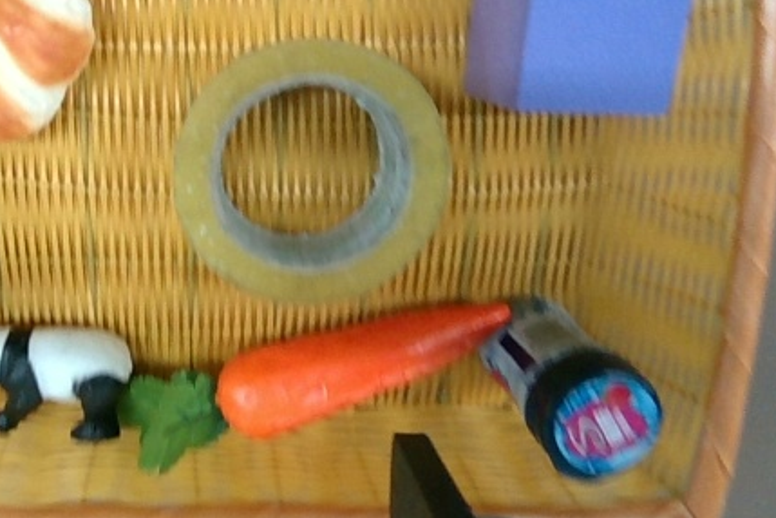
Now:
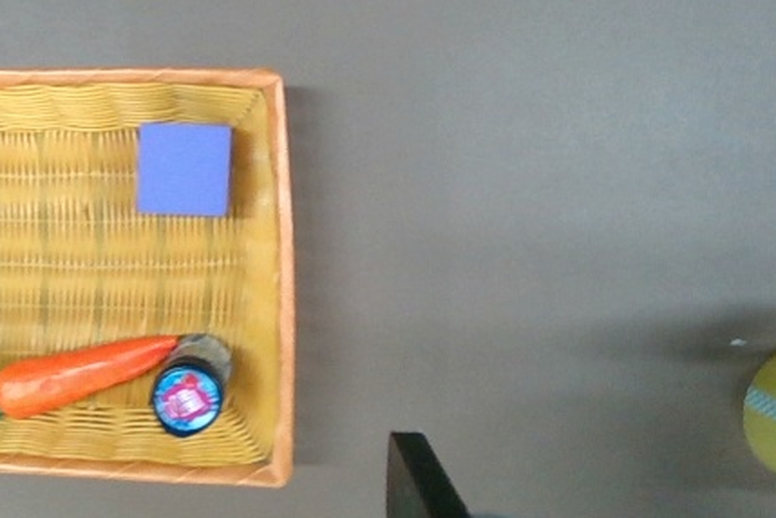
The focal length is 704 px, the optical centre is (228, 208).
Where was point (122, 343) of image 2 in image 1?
[414, 318]
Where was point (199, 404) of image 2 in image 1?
[626, 430]
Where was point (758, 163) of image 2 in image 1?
out of view
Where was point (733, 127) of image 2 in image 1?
out of view
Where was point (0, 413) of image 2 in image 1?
[227, 432]
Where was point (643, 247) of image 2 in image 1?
out of view
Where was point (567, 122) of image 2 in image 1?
out of view
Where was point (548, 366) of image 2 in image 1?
out of view
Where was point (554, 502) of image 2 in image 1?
out of view
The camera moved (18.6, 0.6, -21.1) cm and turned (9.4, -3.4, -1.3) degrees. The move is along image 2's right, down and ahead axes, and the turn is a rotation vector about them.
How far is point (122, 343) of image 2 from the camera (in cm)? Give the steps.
Match in image 1: (414, 318)
Lens distortion: small
Corrected for the turn = (414, 318) rotated by (-9.4, 3.4, 1.3) degrees = (464, 449)
Disparity in x = 464 - 122 = 342 px
Pixels from centre = 464 - 228 = 236 px
Depth = (focal length * move right - pixels from centre * move ahead) / disparity = (704 * 18.6 - 236 * (-21.1)) / 342 = (13094.4 - (-4979.6)) / 342 = 18074 / 342 = 52.8 cm
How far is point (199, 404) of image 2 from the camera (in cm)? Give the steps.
Match in image 1: (626, 430)
Lens distortion: small
Corrected for the turn = (626, 430) rotated by (-9.4, 3.4, 1.3) degrees = (708, 588)
Disparity in x = 708 - 199 = 509 px
Pixels from centre = 708 - 228 = 480 px
Depth = (focal length * move right - pixels from centre * move ahead) / disparity = (704 * 18.6 - 480 * (-21.1)) / 509 = (13094.4 - (-10128)) / 509 = 23222.4 / 509 = 45.6 cm
